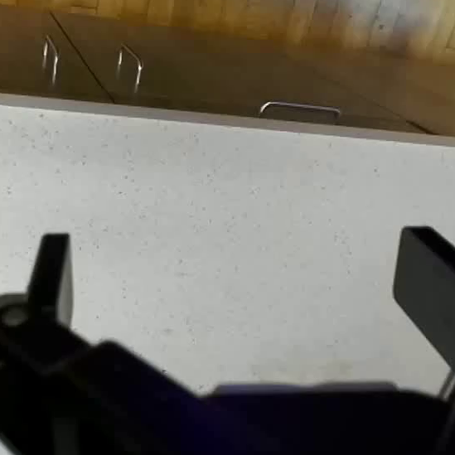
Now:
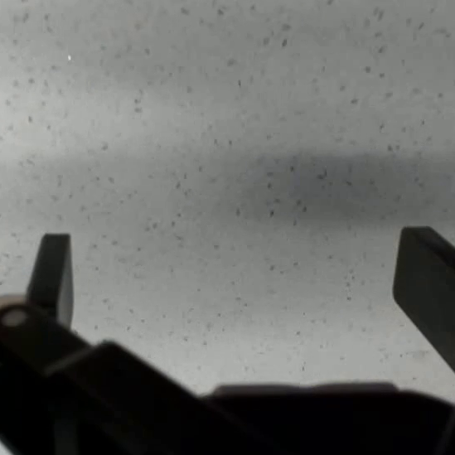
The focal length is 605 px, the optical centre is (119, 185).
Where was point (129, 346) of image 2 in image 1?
hidden
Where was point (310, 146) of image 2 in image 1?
[99, 213]
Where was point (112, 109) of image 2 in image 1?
out of view
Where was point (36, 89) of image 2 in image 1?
out of view
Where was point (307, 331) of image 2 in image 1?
[102, 315]
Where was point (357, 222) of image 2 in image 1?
[127, 254]
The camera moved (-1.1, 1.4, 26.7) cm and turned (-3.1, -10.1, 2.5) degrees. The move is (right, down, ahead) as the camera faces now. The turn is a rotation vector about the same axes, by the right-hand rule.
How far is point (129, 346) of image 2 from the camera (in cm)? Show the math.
In image 1: hidden, so can't triangulate
Depth by eye ≈ 34.0 cm
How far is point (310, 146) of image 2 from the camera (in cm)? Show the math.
In image 1: (99, 213)
Lens distortion: small
Corrected for the turn = (99, 213) rotated by (3.1, 10.1, -2.5) degrees = (207, 179)
Parallax in x = 207 − 310 = -103 px
Pixels from centre = 207 − 119 = 88 px
Depth = (focal length × move right − pixels from centre × move ahead) / parallax = (605 × (-1.1) − 88 × 26.7) / (-103) = (-665.5 − 2349.6) / (-103) = -3015.1 / (-103) = 29.3 cm
